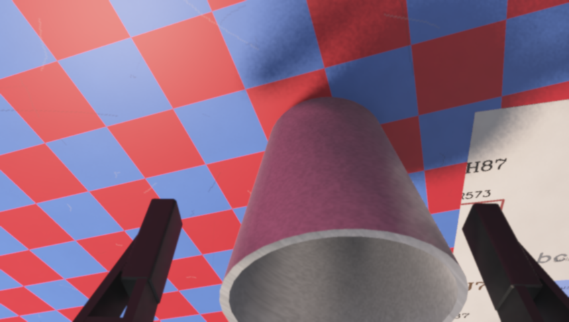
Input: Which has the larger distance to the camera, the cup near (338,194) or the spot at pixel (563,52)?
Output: spot at pixel (563,52)
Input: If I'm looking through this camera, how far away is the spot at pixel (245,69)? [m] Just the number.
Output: 0.161
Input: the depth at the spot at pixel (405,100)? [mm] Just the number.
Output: 170
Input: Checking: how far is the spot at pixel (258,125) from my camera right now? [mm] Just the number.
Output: 180
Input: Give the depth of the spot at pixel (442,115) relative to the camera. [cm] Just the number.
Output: 17.5
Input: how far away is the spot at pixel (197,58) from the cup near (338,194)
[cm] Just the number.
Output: 8.6
